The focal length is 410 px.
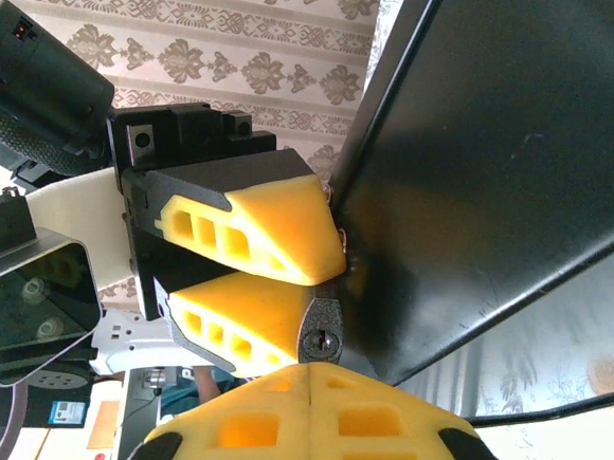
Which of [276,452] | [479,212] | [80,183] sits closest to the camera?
[276,452]

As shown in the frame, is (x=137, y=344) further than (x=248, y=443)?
Yes

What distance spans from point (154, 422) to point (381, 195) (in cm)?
108.5

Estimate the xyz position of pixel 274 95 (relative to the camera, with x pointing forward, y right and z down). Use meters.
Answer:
(0.716, -0.056, -0.234)

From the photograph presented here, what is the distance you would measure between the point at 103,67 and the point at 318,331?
68.9cm

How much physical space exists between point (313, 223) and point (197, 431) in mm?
77

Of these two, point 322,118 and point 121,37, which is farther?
point 322,118

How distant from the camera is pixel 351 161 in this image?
0.462 feet

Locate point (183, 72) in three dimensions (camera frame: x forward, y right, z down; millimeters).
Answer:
(675, -204, -261)

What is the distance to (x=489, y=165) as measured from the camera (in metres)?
0.076

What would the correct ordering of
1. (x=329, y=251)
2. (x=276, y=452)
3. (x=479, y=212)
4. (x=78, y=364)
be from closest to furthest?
(x=276, y=452), (x=479, y=212), (x=329, y=251), (x=78, y=364)

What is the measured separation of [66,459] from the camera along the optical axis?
362.0 cm

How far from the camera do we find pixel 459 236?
0.087 metres

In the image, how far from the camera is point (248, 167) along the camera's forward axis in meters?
0.146

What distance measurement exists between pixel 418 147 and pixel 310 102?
2.179ft

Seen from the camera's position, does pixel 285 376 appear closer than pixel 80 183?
Yes

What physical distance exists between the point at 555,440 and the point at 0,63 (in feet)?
1.214

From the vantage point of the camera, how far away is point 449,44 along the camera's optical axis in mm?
87

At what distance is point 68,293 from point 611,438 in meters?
0.286

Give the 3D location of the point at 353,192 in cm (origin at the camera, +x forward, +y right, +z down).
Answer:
(14.4, 1.6, -1.3)

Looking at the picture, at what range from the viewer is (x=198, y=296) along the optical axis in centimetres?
15.9

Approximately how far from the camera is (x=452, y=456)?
5.7cm

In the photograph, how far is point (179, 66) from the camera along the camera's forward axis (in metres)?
0.670
